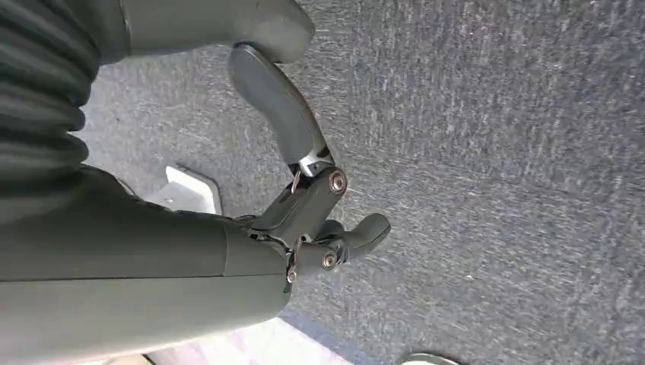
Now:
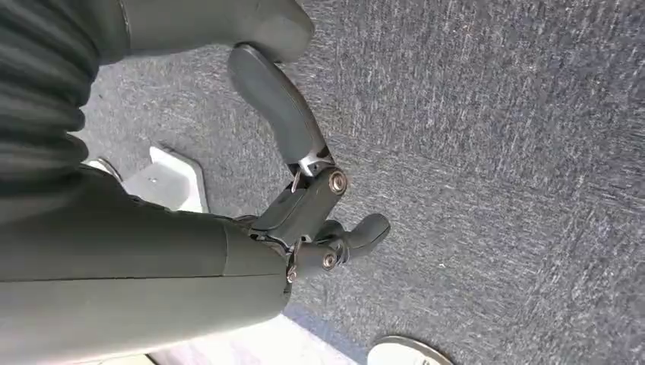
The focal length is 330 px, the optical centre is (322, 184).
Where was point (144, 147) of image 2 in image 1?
[160, 167]
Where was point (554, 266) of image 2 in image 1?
[594, 274]
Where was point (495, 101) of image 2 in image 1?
[519, 103]
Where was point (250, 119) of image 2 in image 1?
[264, 134]
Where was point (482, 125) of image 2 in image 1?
[506, 128]
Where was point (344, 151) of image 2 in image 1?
[361, 162]
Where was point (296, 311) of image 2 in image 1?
[317, 329]
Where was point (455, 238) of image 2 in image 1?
[483, 248]
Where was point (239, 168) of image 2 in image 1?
[255, 184]
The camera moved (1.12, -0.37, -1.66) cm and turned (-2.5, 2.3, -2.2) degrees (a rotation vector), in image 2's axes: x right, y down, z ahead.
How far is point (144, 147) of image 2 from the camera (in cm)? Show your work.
In image 1: (160, 167)
Lens distortion: small
With the camera's turn undone = (160, 167) rotated by (2.5, -2.3, 2.2) degrees = (144, 145)
Shift in y = 145 - 147 = -2 px, too small to triangulate
Depth: about 135.2 cm
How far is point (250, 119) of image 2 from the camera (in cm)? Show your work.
In image 1: (264, 134)
Lens distortion: small
With the camera's turn undone = (264, 134) rotated by (2.5, -2.3, 2.2) degrees = (252, 116)
Shift in y = 116 - 119 = -3 px, too small to triangulate
Depth: about 92.9 cm
